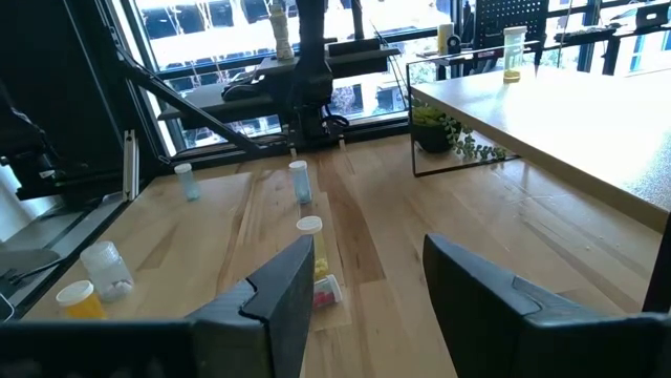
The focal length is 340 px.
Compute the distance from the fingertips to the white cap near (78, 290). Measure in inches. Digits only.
12.8
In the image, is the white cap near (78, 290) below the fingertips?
yes
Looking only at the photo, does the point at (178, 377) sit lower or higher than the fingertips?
lower
